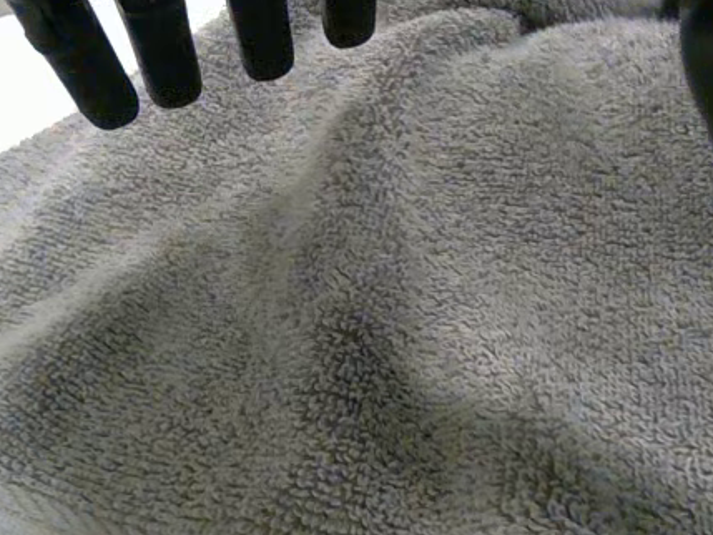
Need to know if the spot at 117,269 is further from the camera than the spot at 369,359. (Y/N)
Y
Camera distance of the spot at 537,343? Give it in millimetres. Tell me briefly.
Depth: 156 mm.
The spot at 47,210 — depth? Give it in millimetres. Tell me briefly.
Somewhere near 222 mm.
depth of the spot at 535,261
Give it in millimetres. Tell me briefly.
That's 173 mm.
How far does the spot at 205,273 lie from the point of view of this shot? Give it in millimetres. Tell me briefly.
Maybe 192 mm.
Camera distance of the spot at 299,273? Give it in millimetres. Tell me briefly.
Maybe 182 mm.
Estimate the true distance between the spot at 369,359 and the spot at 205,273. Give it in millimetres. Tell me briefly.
The distance is about 62 mm.
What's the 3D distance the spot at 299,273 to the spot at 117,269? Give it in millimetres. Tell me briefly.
~58 mm
